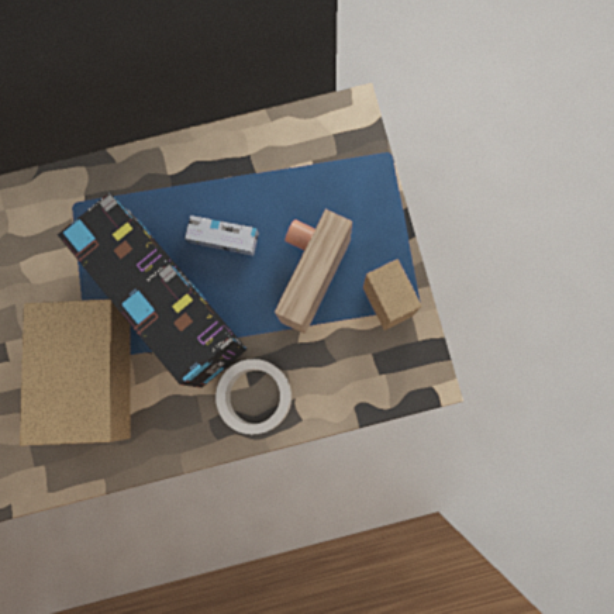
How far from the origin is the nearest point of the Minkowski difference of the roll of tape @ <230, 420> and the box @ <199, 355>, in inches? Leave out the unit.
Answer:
0.4
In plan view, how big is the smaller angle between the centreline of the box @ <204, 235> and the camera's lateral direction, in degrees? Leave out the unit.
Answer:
12
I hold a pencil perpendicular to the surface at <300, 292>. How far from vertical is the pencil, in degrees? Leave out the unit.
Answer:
0
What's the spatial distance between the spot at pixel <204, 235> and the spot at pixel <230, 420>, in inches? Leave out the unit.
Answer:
10.5
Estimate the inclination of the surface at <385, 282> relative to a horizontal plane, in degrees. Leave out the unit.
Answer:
0
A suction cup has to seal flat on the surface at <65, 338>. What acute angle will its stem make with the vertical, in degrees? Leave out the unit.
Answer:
0
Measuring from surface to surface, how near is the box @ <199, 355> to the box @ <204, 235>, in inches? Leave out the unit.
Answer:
1.4
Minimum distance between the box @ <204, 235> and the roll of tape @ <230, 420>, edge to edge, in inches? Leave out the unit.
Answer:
6.1
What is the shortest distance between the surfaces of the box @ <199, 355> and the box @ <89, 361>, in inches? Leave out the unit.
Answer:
0.3
